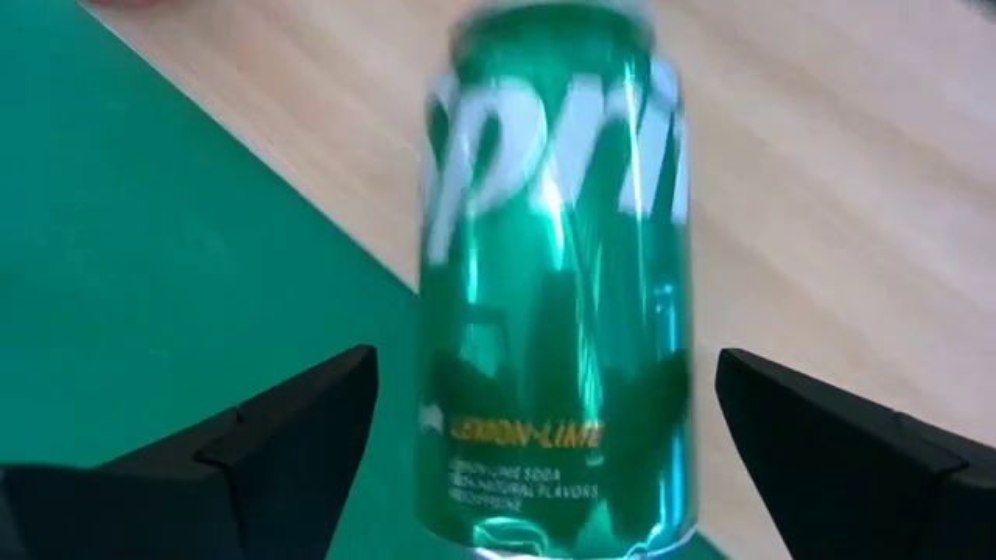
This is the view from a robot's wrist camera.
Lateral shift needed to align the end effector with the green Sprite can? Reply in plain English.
About 0.003 m left.
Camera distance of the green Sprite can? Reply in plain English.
Close to 0.080 m.
